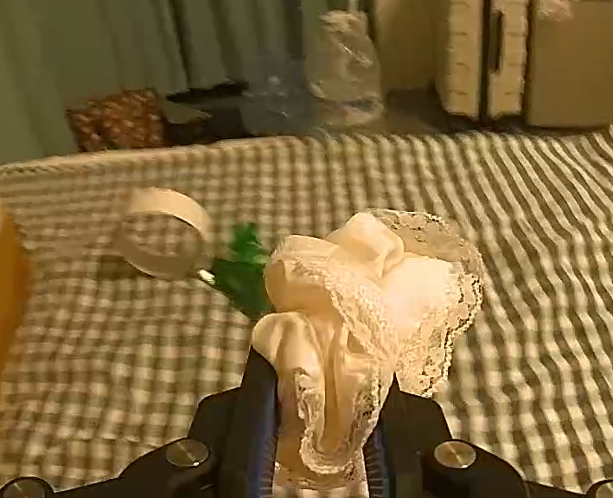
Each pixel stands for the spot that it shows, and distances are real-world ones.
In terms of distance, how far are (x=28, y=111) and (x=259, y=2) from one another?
1038mm

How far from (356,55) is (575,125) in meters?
0.818

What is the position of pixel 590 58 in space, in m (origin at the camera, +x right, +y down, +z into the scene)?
(0.917, -0.600, 1.450)

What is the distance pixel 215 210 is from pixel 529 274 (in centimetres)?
28.8

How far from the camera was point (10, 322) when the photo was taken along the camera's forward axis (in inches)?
15.95

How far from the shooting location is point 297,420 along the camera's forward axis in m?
0.103

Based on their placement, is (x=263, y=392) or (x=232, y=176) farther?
(x=232, y=176)

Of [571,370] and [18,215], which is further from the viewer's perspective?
[18,215]

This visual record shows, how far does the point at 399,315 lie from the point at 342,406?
0.090 ft

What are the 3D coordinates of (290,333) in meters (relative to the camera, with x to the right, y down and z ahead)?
(-0.003, 0.018, 0.110)

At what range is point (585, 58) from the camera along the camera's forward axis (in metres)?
1.455

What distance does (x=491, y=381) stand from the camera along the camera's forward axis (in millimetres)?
328

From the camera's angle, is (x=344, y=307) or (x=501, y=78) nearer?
(x=344, y=307)

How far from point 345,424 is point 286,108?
5.107 feet

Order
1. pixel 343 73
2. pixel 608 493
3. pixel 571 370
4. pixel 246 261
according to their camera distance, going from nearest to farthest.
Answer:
pixel 608 493 → pixel 571 370 → pixel 246 261 → pixel 343 73

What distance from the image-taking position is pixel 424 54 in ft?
6.133

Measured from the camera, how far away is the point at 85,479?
0.305 meters

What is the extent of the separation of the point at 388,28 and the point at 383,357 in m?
1.944

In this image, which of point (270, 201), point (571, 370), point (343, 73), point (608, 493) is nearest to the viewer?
point (608, 493)

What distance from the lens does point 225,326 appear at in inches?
15.67

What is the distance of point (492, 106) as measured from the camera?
5.293 ft

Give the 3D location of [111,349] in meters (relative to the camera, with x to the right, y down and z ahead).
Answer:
(-0.151, 0.080, 0.390)

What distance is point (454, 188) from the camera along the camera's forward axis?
489mm
